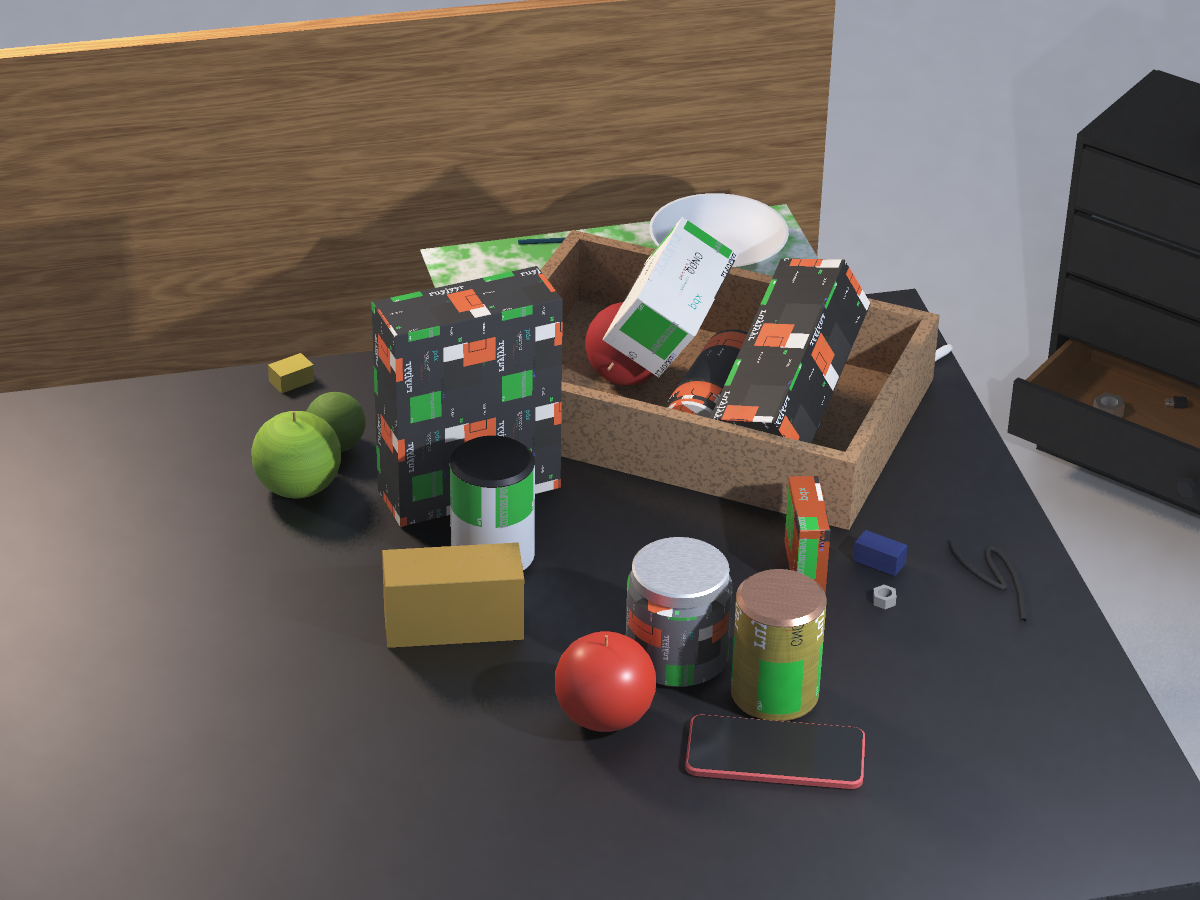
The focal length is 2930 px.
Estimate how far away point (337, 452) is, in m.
2.650
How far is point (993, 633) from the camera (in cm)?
253.3
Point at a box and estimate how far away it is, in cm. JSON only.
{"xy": [795, 349], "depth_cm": 266.0}
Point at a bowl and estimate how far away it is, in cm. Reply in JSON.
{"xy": [728, 225], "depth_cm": 304.4}
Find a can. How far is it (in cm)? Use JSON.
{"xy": [493, 494], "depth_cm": 251.9}
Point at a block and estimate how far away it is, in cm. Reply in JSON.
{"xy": [453, 594], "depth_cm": 247.6}
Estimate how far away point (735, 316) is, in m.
2.873
